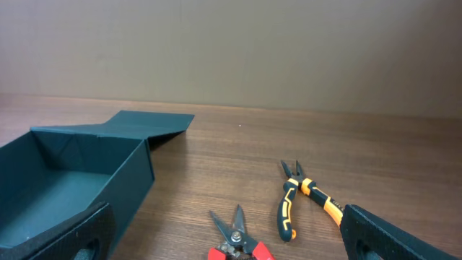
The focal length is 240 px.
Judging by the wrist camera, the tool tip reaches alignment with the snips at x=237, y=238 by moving down.
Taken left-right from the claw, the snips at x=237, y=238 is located 1 cm to the right.
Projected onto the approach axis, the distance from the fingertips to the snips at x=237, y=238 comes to 13 cm.
